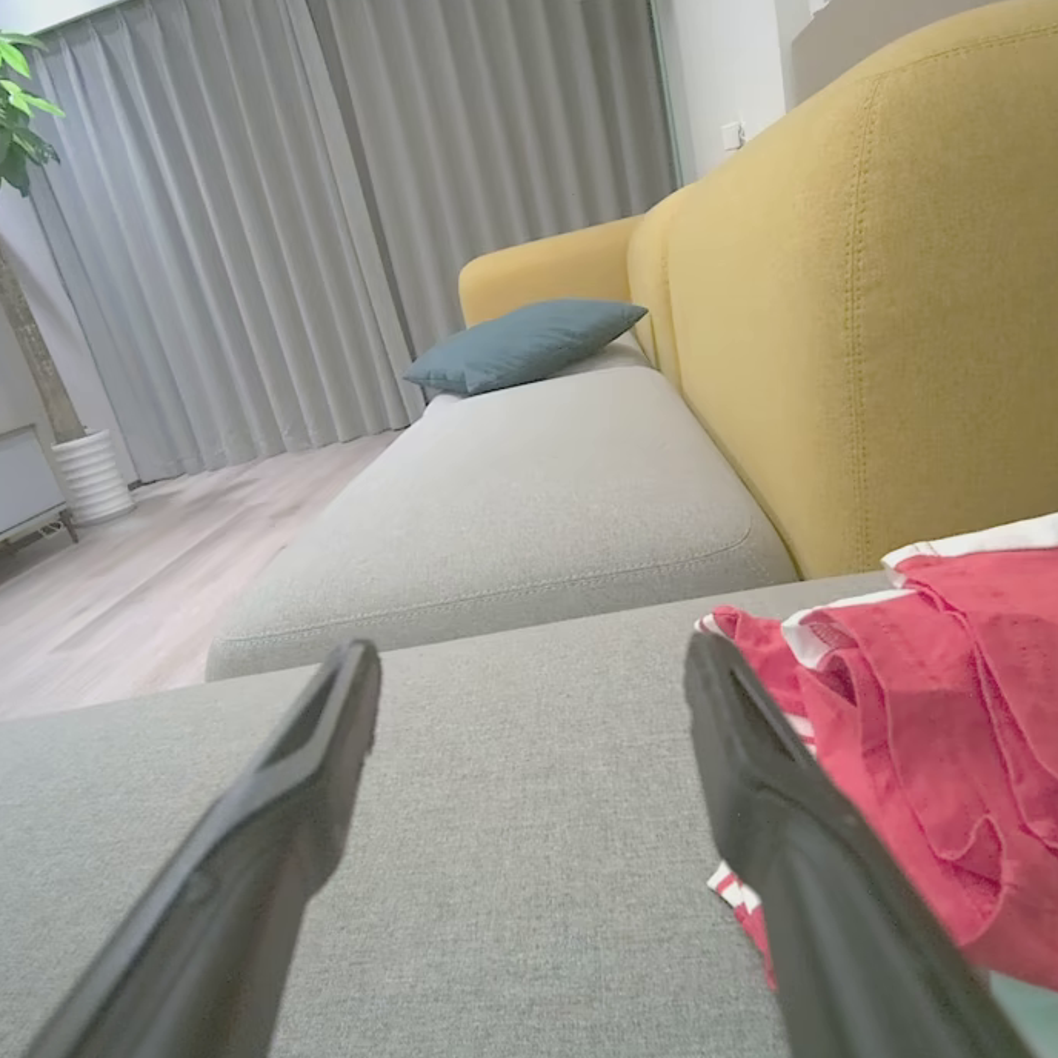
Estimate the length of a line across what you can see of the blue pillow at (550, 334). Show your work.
True span: about 51.9 cm
Edge pixels: (422, 385), (628, 304)
Span in pixels = sqrt((628 - 422)^2 + (385 - 304)^2) = 221 px
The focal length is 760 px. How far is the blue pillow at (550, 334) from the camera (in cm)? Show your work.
Distance = focal length * true span / span in pixels = 760 * 51.9 / 221 = 178.5 cm
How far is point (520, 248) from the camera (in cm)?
281.9
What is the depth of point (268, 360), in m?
3.821
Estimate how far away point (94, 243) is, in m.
3.648
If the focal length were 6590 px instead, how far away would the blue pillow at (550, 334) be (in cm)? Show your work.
Distance = focal length * true span / span in pixels = 6590 * 51.9 / 221 = 1547.6 cm
